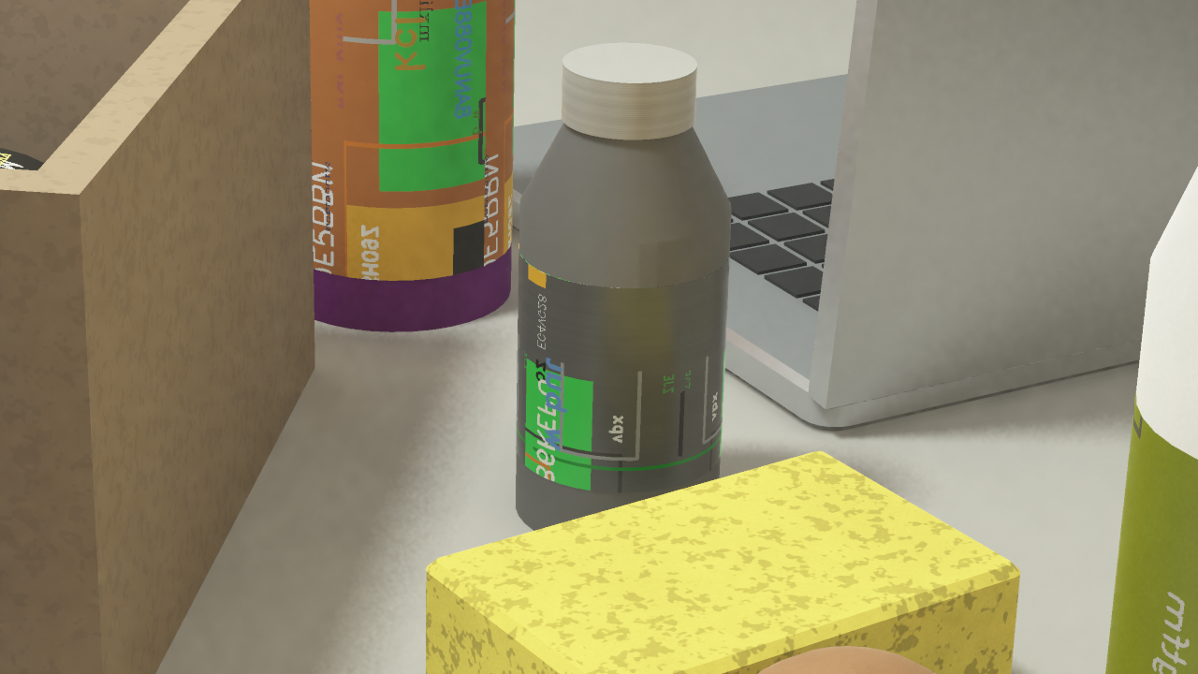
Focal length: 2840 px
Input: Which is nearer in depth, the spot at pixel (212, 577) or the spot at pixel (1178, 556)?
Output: The spot at pixel (1178, 556).
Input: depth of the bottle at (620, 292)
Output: 62.6cm.
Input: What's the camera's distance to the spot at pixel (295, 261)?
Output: 71.0cm.
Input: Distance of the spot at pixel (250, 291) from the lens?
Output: 66.1cm.
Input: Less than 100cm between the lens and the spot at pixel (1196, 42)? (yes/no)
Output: Yes.
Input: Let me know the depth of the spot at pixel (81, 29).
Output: 70.3cm.
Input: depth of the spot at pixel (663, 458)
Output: 64.4cm.
